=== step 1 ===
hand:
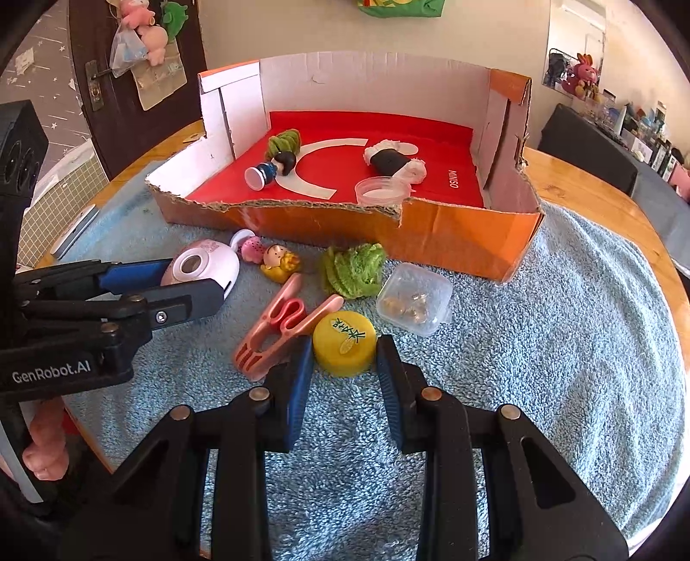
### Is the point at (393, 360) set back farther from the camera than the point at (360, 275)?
no

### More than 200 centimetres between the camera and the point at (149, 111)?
no

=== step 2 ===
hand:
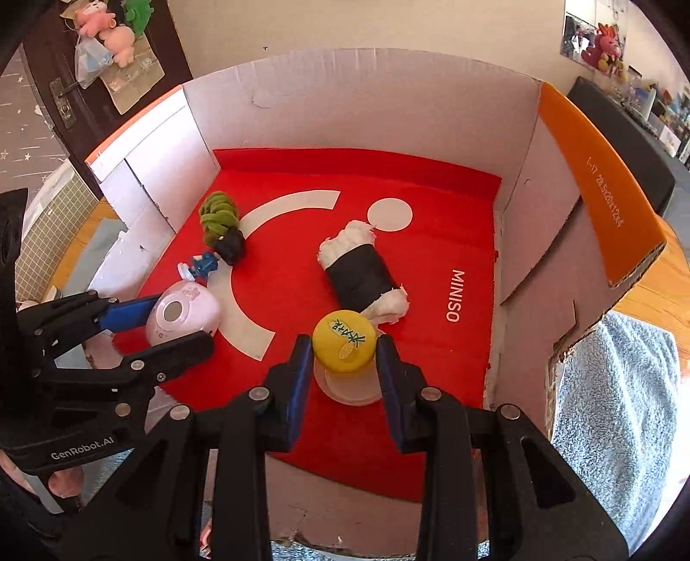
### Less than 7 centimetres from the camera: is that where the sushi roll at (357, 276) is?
no

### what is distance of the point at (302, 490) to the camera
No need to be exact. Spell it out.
nine centimetres

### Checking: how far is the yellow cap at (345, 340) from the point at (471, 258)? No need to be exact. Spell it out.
ten centimetres

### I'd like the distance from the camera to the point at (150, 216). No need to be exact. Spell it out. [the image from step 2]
eighteen centimetres

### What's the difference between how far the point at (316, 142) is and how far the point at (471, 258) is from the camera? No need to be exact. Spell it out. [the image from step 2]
three centimetres

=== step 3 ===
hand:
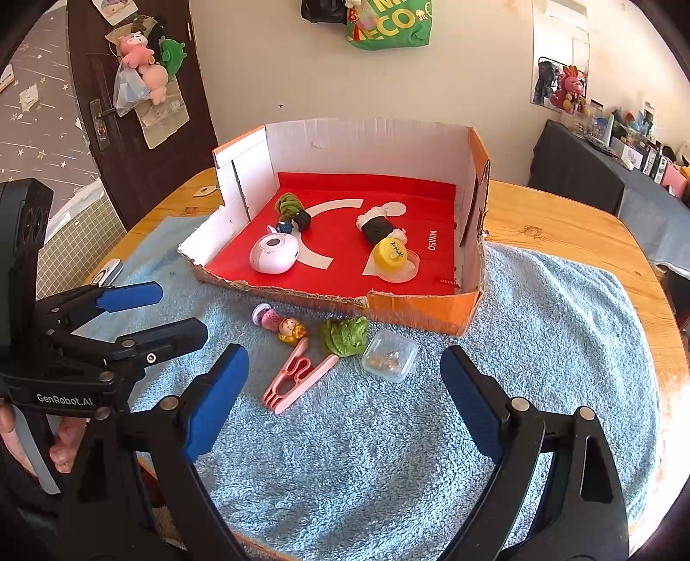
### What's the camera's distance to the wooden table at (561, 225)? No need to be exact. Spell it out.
thirty centimetres

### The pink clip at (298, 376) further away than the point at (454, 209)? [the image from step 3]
no

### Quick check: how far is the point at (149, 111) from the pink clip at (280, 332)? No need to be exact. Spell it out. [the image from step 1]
one hundred forty-eight centimetres

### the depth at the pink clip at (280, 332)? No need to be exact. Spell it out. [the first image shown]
thirteen centimetres

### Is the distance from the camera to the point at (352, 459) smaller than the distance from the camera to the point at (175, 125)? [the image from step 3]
yes

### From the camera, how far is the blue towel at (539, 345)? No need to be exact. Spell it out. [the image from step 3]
seventeen centimetres

